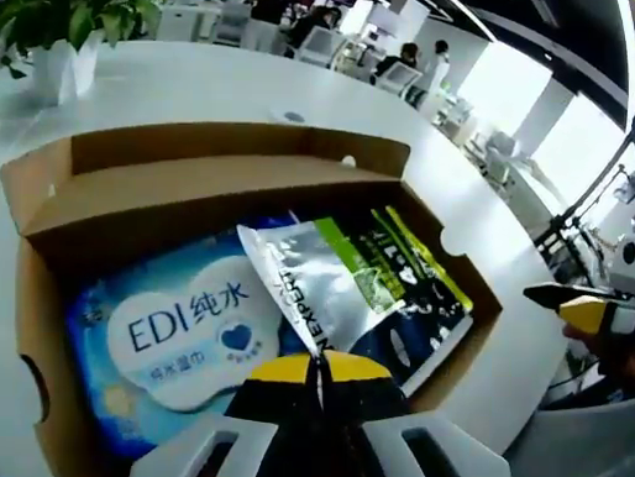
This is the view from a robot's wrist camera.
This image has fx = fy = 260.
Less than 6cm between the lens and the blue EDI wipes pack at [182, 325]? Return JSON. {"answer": false}
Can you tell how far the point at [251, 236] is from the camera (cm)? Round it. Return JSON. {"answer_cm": 15}
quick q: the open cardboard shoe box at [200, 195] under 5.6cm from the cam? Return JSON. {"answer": false}
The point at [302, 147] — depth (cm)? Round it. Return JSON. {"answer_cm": 32}
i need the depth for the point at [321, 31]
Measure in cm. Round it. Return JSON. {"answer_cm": 197}
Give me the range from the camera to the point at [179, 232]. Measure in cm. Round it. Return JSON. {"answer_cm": 14}
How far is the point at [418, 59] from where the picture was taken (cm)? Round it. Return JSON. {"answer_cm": 266}
